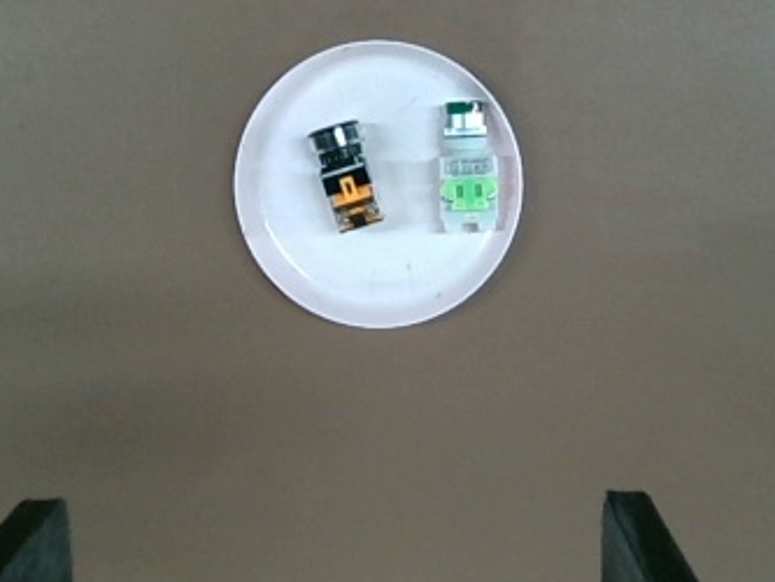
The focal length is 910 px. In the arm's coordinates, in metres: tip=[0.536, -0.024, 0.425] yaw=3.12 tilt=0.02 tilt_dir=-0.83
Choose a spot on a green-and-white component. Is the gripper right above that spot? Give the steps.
Green-and-white component: pixel (466, 166)
Spot straight below the gripper: (395, 223)
Offset right in the image: about 0.046 m
Offset up in the image: about 0.038 m
Image right, in the arm's axes = (cos(yaw), sin(yaw)) = (cos(3.12), sin(3.12)) = (-1.000, 0.022)
Image up, in the arm's axes = (-sin(yaw), cos(yaw)) = (-0.022, -1.000)
Move = offset right * image right + offset up * image up = 0.046 * (-1.000, 0.022) + 0.038 * (-0.022, -1.000) = (-0.047, -0.037) m
Goal = tip + move = (0.536, -0.024) + (-0.047, -0.037) = (0.489, -0.061) m
Distance to move = sqrt((-0.047)^2 + (-0.037)^2) = 0.060 m
Lined up (within 0.02 m)? 0.060 >= 0.02, so no
